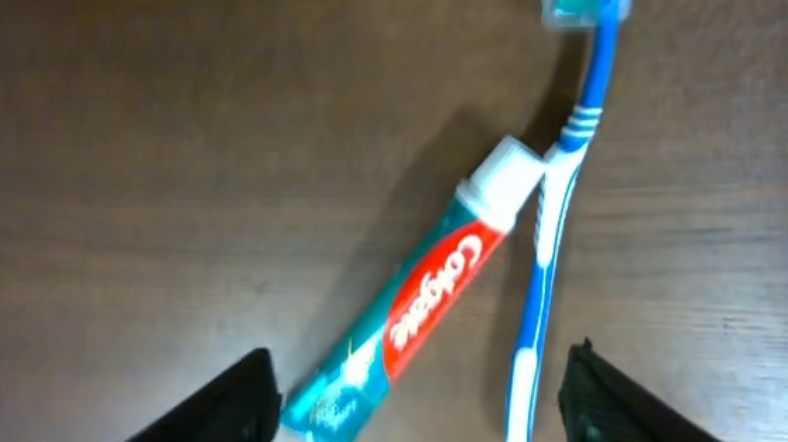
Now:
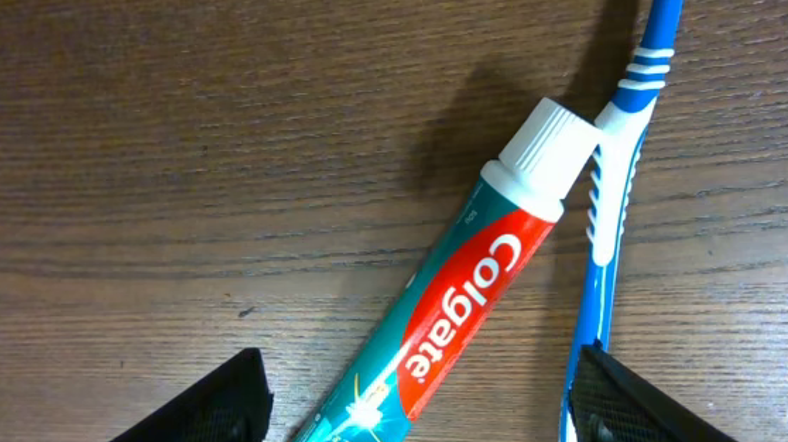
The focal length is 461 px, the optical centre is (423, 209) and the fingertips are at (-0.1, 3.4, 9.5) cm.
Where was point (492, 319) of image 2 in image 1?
[457, 302]
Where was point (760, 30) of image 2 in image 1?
[667, 98]
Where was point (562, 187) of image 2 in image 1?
[515, 205]
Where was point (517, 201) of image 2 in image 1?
[480, 213]
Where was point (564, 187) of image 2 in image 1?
[517, 205]
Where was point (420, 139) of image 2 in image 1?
[412, 160]
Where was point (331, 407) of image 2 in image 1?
[328, 364]
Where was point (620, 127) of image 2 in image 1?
[561, 162]
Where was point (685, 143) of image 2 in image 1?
[610, 176]
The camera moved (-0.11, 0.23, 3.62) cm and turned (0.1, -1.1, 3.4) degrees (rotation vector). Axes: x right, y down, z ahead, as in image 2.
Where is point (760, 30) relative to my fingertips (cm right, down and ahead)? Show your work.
In image 1: (667, 98)
Lens distortion: small
With the camera's turn undone = (667, 98) rotated by (-0.1, 1.1, -3.4) degrees = (671, 83)
Parallax in x = 671 - 760 = -89 px
Pixels from centre = 671 - 423 = 248 px
Depth = (focal length × move right - pixels from centre × move ahead) / parallax = (461 × (-0.11) - 248 × 3.62) / (-89) = (-50.71 - 897.76) / (-89) = -948.47 / (-89) = 10.7 cm
Right of the camera = (x - centre x) × depth / focal length = (760 - 423) × 10.7 / 461 = 7.8 cm
Down from the camera = (y - centre y) × depth / focal length = (30 - 209) × 10.7 / 461 = -4.2 cm
Offset = (right, down, depth) - fingertips = (7.8, -4.2, 10.7) - (-0.1, 3.4, 9.5) = (7.9, -7.6, 1.2) cm
Is that point where the fingertips would close? no
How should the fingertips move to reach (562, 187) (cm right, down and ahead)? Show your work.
In image 1: (515, 205)
Lens distortion: small
With the camera's turn undone = (515, 205) rotated by (-0.1, 1.1, -3.4) degrees = (524, 200)
Parallax in x = 524 - 562 = -38 px
Pixels from centre = 524 - 423 = 101 px
Depth = (focal length × move right - pixels from centre × move ahead) / parallax = (461 × (-0.11) - 101 × 3.62) / (-38) = (-50.71 - 365.62) / (-38) = -416.33 / (-38) = 11.0 cm
Right of the camera = (x - centre x) × depth / focal length = (562 - 423) × 11.0 / 461 = 3.3 cm
Down from the camera = (y - centre y) × depth / focal length = (187 - 209) × 11.0 / 461 = -0.5 cm
Offset = (right, down, depth) - fingertips = (3.3, -0.5, 11.0) - (-0.1, 3.4, 9.5) = (3.4, -3.9, 1.5) cm
Is that point where the fingertips would close? no
